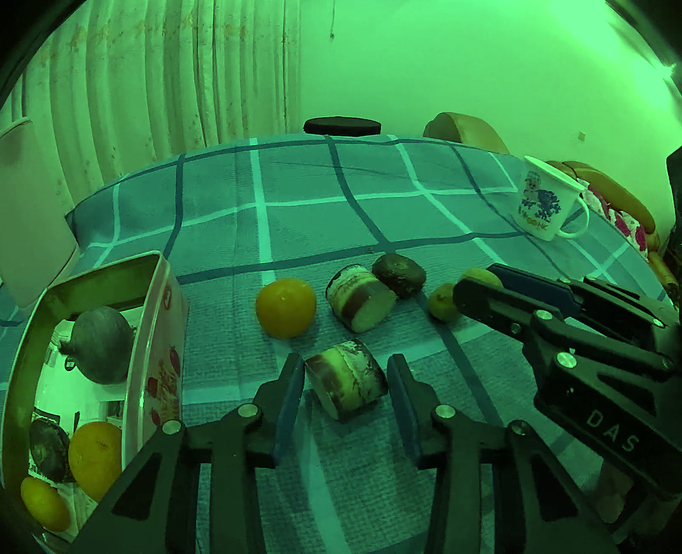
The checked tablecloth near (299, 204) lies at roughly 27.8 cm from the camera.
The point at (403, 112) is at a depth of 196.6 cm.
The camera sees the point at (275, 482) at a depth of 9.8 cm.
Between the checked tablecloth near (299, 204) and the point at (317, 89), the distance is 240.8 cm.
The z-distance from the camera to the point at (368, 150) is 32.9 cm.
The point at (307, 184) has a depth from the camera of 29.9 cm.
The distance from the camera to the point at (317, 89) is 187.8 cm.
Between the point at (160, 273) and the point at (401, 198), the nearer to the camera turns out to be the point at (160, 273).
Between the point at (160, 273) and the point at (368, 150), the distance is 30.9 cm.
